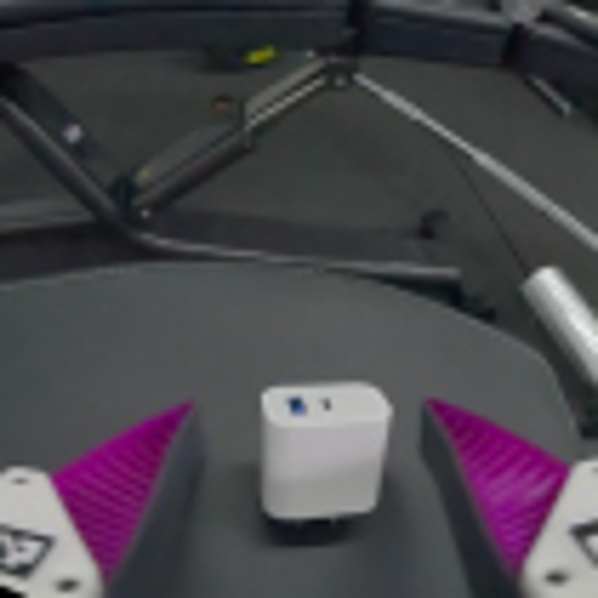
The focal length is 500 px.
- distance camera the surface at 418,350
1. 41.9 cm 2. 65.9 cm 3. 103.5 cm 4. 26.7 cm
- 4. 26.7 cm
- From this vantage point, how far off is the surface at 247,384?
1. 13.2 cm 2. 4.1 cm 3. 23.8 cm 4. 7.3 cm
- 3. 23.8 cm
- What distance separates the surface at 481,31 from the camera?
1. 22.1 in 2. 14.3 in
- 1. 22.1 in
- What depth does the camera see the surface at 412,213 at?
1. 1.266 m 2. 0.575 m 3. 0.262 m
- 1. 1.266 m
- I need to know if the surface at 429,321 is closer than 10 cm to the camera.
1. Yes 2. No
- 2. No
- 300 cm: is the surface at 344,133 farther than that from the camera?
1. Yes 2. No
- 2. No
